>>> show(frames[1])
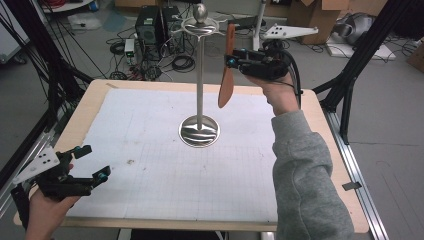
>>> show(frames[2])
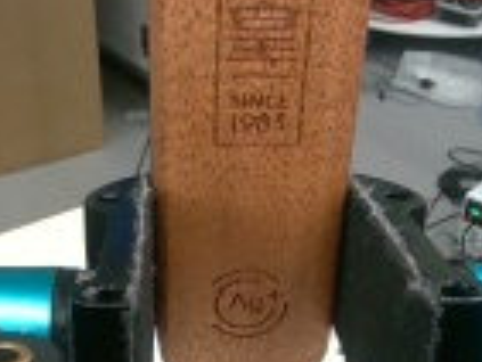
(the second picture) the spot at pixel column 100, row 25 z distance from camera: 2.60 m
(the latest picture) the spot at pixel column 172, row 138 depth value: 0.09 m
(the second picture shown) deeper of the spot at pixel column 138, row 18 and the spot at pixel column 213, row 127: the spot at pixel column 138, row 18
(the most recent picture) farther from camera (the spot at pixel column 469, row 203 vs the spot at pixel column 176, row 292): the spot at pixel column 469, row 203
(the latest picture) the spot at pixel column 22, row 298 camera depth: 0.08 m
